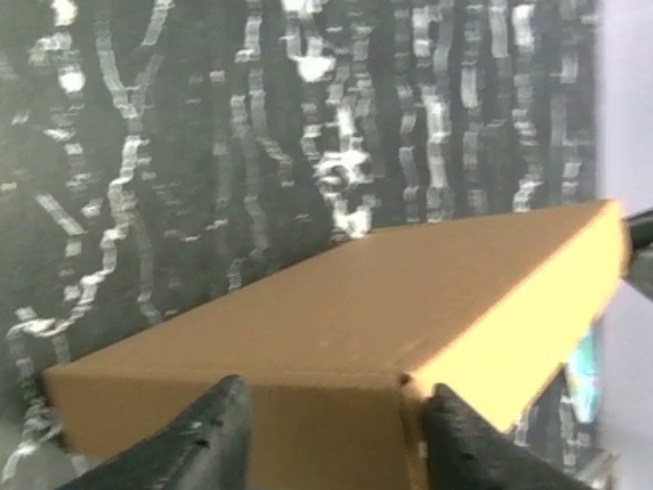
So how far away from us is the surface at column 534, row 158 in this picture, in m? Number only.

0.596

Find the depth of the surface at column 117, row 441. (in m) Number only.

0.203

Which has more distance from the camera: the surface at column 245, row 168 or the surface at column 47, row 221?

surface at column 245, row 168

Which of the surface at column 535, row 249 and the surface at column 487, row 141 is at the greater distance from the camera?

surface at column 487, row 141

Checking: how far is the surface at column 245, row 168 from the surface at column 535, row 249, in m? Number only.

0.128

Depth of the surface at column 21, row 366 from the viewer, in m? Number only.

0.213

